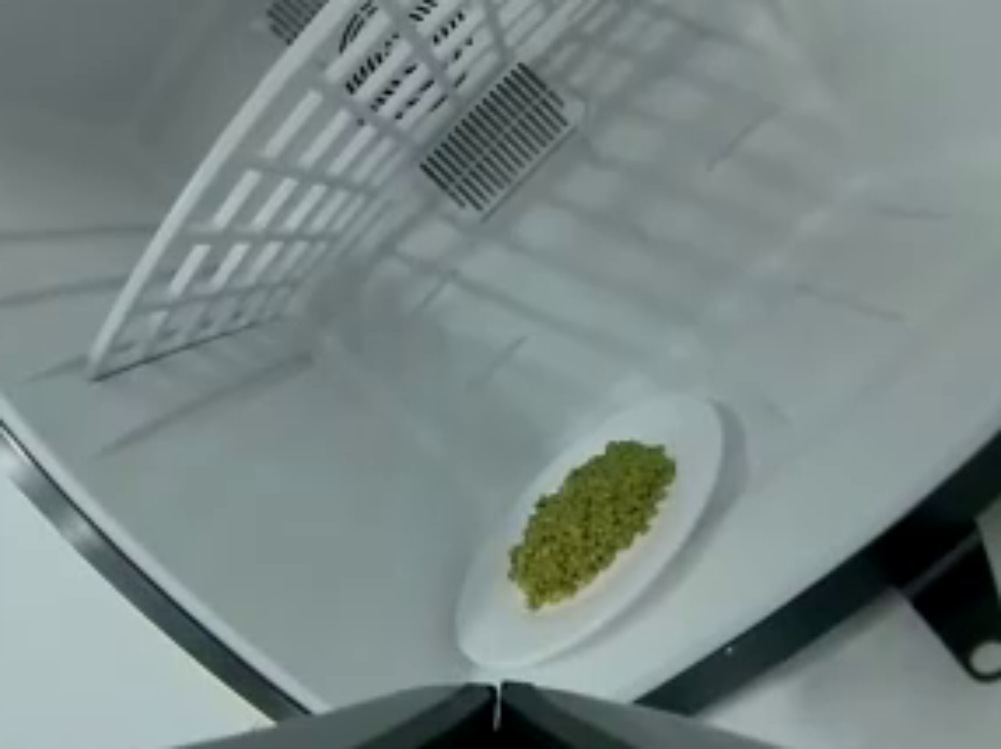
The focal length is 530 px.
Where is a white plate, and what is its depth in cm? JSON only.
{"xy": [502, 635], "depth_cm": 20.7}
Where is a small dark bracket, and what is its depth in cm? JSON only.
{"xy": [939, 565], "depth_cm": 13.3}
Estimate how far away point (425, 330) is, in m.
0.334
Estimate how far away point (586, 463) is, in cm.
26.9
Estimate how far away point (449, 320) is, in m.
0.331
